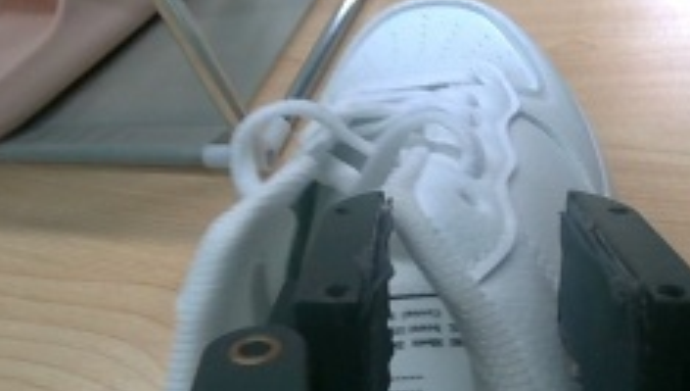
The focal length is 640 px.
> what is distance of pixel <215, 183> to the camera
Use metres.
0.308 m.
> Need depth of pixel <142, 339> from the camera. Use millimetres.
About 259 mm.
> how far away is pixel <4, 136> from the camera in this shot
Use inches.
Maybe 15.4 in.
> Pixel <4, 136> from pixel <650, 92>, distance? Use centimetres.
Best guess: 34.8 cm.
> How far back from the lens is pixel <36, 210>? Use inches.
Maybe 13.5 in.
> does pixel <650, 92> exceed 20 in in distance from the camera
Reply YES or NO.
NO.
